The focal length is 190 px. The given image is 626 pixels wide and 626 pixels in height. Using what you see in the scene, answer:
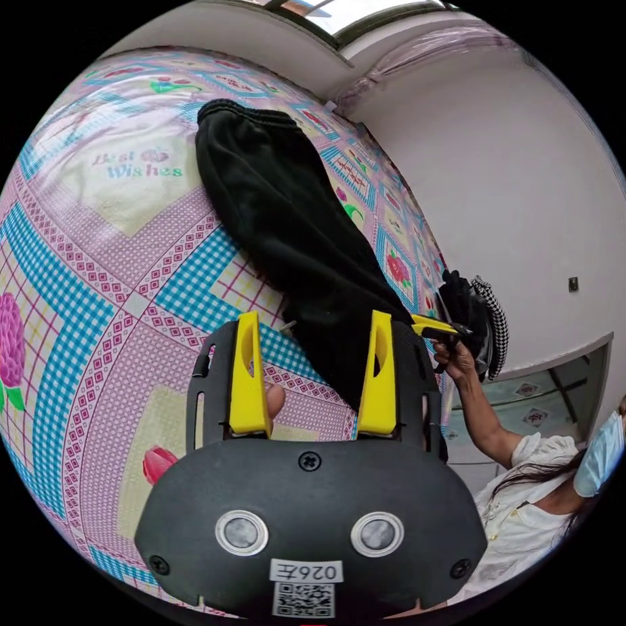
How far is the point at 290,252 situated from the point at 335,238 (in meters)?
0.116

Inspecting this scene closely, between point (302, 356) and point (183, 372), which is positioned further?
point (302, 356)

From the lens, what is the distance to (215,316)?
6.18 inches

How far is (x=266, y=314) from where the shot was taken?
191 millimetres

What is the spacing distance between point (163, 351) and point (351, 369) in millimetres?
186

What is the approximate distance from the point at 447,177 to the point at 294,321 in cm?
147.8

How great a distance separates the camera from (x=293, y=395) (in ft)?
0.588

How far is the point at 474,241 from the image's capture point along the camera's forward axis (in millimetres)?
921

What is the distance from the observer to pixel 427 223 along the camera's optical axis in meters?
1.114

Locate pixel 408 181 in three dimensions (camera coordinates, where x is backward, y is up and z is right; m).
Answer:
(-1.094, 0.959, 0.693)

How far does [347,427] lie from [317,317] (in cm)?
14.0

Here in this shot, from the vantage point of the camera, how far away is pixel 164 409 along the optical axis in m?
0.106

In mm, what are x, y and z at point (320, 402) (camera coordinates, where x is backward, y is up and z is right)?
(-194, -98, 8)

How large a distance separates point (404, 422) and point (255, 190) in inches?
9.66

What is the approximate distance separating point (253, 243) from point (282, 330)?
0.307 feet

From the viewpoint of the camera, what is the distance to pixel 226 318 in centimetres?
16.3

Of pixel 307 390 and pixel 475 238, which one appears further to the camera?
pixel 475 238

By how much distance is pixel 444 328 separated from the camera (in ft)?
0.963

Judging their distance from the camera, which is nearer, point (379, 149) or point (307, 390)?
point (307, 390)

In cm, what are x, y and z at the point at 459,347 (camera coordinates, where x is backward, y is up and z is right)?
(-30.6, -6.6, 28.9)

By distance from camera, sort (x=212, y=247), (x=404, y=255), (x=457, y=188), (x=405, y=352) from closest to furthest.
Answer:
(x=405, y=352), (x=212, y=247), (x=404, y=255), (x=457, y=188)

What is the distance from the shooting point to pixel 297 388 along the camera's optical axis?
0.602ft

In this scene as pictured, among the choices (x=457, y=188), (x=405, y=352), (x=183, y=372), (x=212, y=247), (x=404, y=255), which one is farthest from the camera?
(x=457, y=188)
